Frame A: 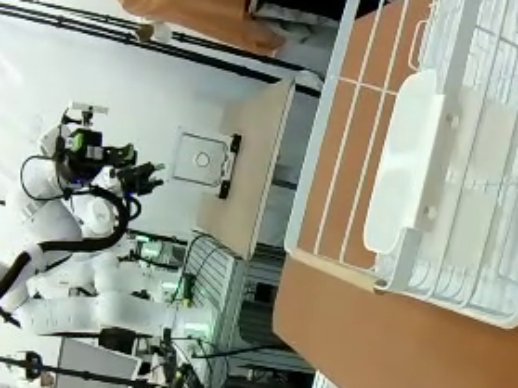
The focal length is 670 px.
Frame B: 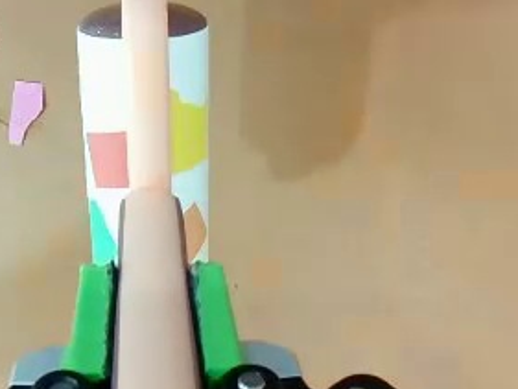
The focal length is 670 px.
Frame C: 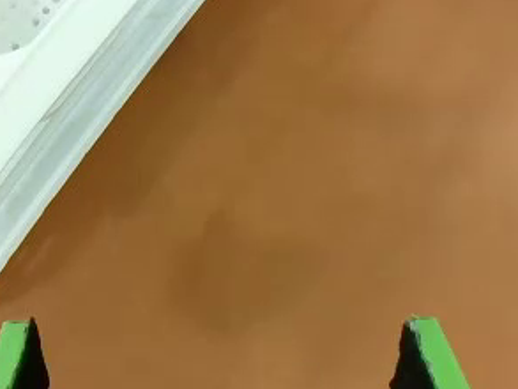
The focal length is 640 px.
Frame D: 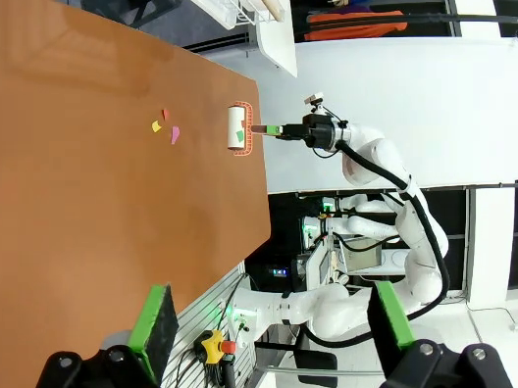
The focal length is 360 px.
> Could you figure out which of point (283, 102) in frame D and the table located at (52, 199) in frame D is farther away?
point (283, 102) in frame D
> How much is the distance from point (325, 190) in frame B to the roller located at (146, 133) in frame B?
approximately 0.13 metres
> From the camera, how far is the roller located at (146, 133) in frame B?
approximately 0.19 metres
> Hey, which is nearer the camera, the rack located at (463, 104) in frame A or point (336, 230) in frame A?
the rack located at (463, 104) in frame A
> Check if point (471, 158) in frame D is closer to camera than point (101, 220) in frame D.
nope
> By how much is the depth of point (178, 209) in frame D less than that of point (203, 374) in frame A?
1.38 metres
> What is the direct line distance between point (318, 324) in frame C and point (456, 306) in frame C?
approximately 0.08 metres
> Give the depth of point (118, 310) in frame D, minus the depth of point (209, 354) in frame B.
0.42 metres
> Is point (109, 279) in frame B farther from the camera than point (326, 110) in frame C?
nope
